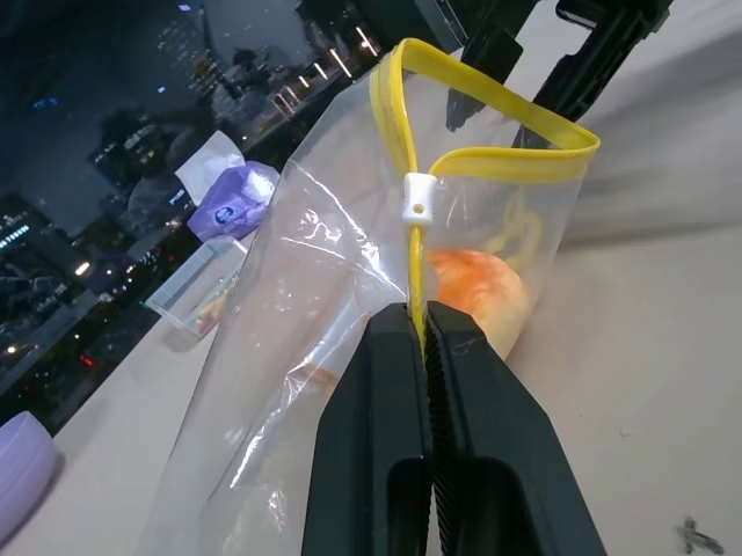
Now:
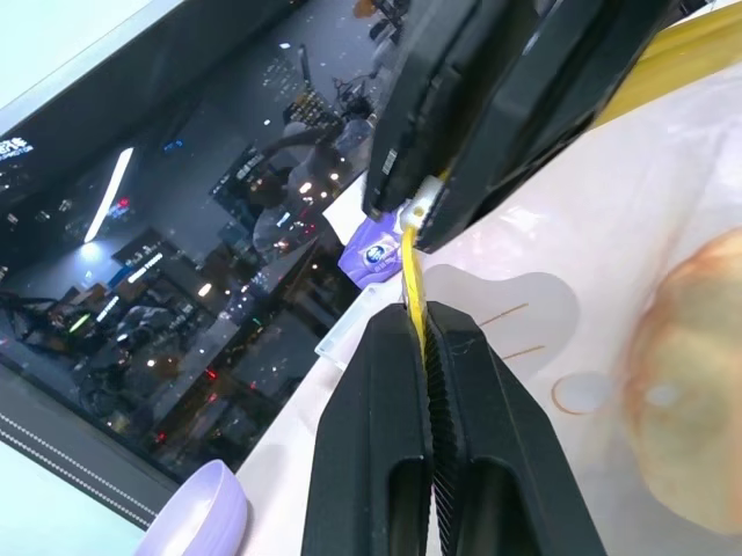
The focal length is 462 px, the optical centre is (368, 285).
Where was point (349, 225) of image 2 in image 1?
[204, 187]
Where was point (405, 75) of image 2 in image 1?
moved
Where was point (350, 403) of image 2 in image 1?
on the gripper
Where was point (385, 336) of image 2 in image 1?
on the gripper
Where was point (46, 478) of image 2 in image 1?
out of view
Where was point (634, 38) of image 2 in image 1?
on the gripper
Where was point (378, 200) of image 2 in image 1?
moved
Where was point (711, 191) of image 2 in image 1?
hidden
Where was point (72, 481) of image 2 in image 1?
out of view
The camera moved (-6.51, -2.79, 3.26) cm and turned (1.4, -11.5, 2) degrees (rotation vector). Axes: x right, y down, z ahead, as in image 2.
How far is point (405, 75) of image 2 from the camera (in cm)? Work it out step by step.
Same point in image 1: it moved, so can't triangulate
Depth by eye: about 7.9 cm
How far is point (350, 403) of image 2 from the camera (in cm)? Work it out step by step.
Same point in image 1: it moves with the camera, so can't triangulate
Depth by eye: about 6.8 cm
